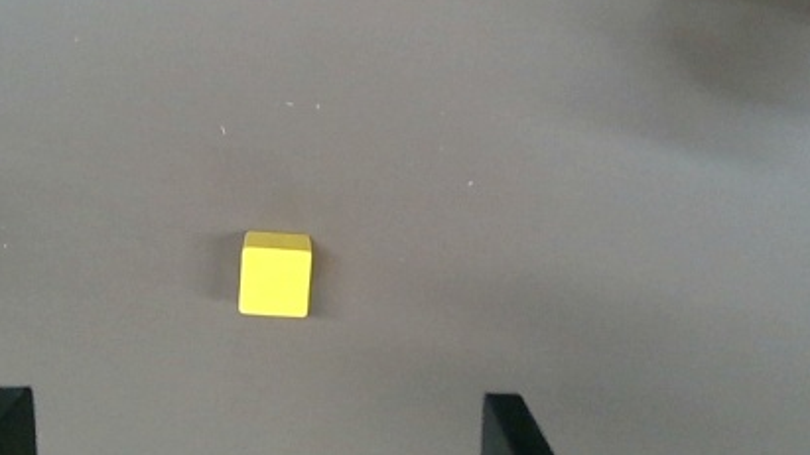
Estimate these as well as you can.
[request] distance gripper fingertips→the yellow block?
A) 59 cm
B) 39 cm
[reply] B
